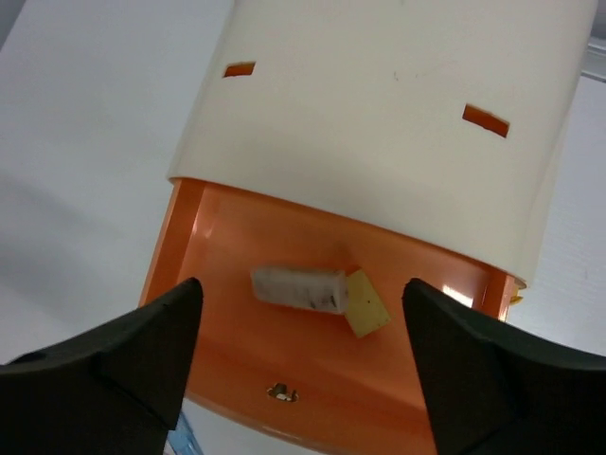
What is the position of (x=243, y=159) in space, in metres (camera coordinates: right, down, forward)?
(-0.028, -0.030, 0.157)

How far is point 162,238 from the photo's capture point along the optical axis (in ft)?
0.699

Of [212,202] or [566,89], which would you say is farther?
[212,202]

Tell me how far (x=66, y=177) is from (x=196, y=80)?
0.212 metres

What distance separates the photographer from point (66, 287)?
45.7 cm

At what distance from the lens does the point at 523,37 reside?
0.155 metres

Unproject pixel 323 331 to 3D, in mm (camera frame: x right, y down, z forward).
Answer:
(8, 57, 213)

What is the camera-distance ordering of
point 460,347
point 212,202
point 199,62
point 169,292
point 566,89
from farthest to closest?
point 199,62, point 212,202, point 566,89, point 169,292, point 460,347

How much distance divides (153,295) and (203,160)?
0.092 meters

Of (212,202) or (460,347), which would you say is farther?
(212,202)

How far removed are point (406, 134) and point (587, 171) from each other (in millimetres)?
319

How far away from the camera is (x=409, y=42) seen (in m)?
0.150

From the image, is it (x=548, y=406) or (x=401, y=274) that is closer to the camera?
(x=548, y=406)

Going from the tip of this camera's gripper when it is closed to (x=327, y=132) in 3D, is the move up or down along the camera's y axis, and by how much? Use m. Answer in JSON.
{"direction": "up", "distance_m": 0.061}

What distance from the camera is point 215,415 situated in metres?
0.402

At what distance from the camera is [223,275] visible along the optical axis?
0.747 feet

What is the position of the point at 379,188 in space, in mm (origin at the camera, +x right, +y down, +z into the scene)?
(27, -17, 144)

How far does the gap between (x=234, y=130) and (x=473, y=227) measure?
0.355 feet

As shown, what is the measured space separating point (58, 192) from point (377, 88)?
0.483m

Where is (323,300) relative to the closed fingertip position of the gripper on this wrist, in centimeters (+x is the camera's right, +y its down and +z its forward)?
(1.0, 1.4, 4.6)

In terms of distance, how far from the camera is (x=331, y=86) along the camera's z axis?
5.97 inches

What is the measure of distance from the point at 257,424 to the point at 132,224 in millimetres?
347

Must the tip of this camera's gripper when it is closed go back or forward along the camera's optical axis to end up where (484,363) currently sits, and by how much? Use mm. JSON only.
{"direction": "back", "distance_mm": 66}

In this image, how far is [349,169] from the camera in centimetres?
14.5

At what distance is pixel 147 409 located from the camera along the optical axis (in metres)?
0.097

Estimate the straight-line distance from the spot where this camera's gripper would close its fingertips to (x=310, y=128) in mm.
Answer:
63

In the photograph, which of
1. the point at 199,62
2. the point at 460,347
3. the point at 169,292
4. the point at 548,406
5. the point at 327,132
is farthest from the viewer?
the point at 199,62
